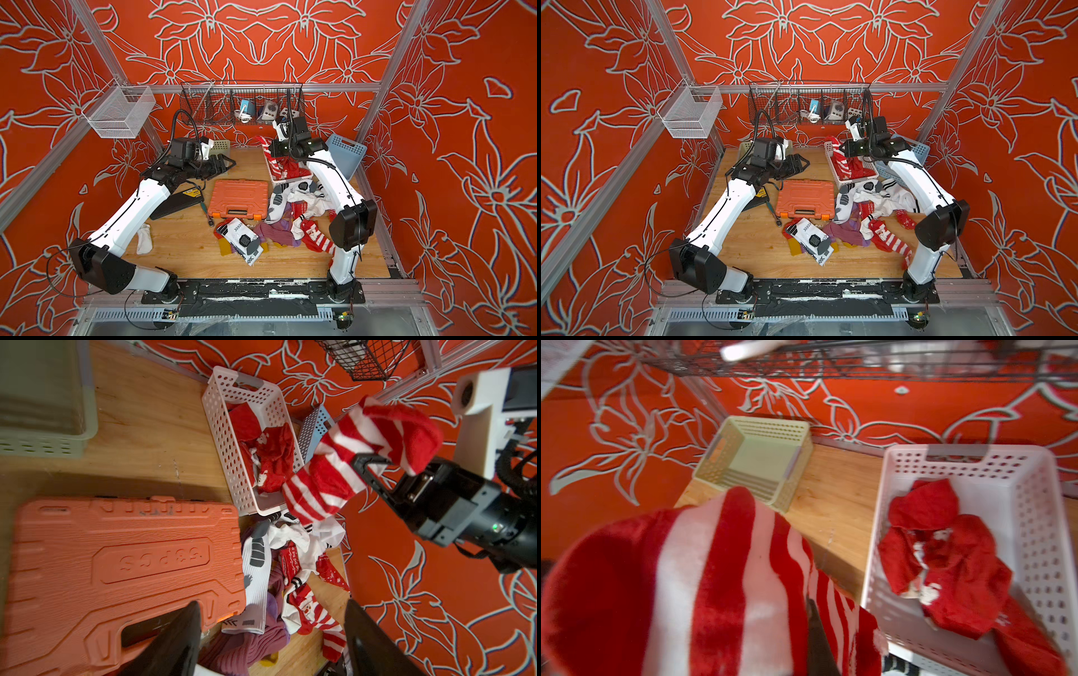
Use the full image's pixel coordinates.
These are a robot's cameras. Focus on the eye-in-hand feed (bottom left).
Query: Should the hand be moved left or right to match up with the red-and-white striped sock at pixel column 331, row 479?
a: left b: right
Result: b
Query: Along the gripper's forward direction, how far do the fingertips have left to the red-and-white striped sock at pixel column 331, row 479?
a: 47 centimeters b: 15 centimeters c: 84 centimeters d: 27 centimeters
Result: b
Query: how much up/down does the arm need to go, in the end effector's frame, to face the red-and-white striped sock at pixel column 331, row 479 straight on
Give it in cm. Round it.
Result: 1 centimeter up
